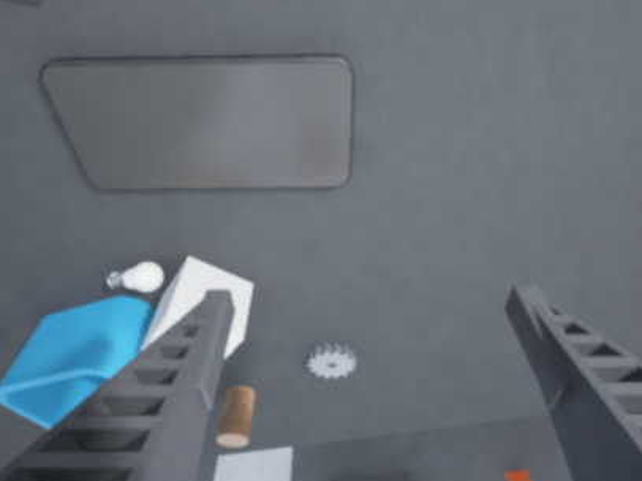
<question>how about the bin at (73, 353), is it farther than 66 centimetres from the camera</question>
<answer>no</answer>
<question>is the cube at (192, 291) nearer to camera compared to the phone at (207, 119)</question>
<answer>no</answer>
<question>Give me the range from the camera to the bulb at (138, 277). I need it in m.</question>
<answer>0.262 metres</answer>
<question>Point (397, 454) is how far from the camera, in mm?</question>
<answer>2503 millimetres</answer>
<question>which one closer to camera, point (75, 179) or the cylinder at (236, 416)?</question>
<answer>point (75, 179)</answer>
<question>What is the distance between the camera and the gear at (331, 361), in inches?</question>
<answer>13.6 inches</answer>
